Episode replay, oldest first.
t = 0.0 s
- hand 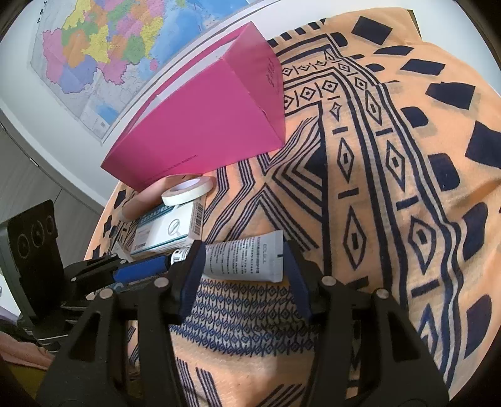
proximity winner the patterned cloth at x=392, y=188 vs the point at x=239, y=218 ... The patterned cloth at x=392, y=188
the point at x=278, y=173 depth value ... 16.8 centimeters
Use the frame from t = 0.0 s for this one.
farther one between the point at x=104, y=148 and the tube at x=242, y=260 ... The point at x=104, y=148
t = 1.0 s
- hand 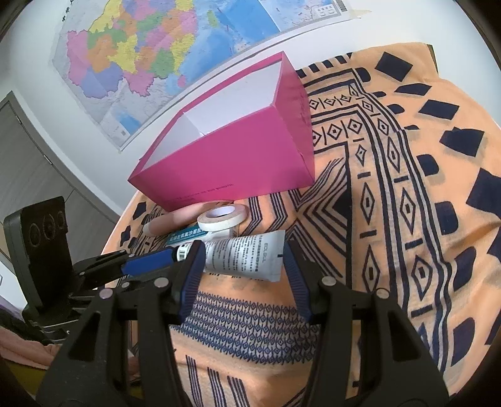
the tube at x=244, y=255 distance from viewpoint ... 12.3 centimeters
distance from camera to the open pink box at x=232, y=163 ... 20.9 centimeters
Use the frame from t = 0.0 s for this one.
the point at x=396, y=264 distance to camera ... 7.6 centimeters
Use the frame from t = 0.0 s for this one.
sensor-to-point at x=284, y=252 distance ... 11.3 centimeters
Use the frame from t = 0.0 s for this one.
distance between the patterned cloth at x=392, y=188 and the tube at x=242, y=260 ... 11.2 centimeters
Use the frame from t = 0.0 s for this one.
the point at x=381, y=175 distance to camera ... 10.9 centimeters
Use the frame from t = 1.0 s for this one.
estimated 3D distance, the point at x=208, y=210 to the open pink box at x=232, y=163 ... 7.0 centimeters
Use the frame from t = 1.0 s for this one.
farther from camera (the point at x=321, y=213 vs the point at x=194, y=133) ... The point at x=194, y=133
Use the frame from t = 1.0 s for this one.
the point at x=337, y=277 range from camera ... 13.0 centimeters
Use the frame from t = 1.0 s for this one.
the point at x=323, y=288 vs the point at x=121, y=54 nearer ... The point at x=323, y=288
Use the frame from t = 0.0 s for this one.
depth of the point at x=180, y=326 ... 13.4 centimeters
